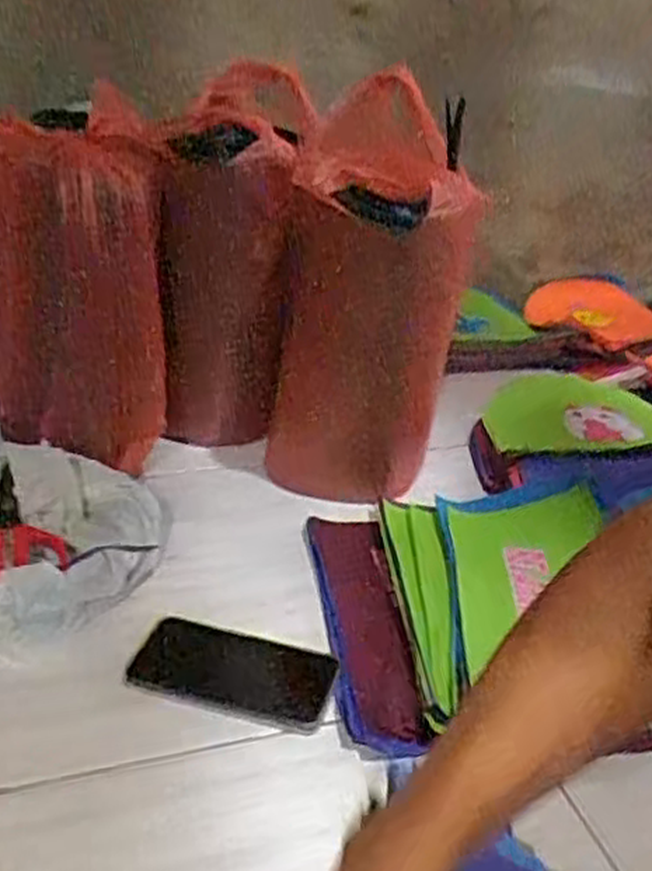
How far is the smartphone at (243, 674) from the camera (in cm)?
69.3
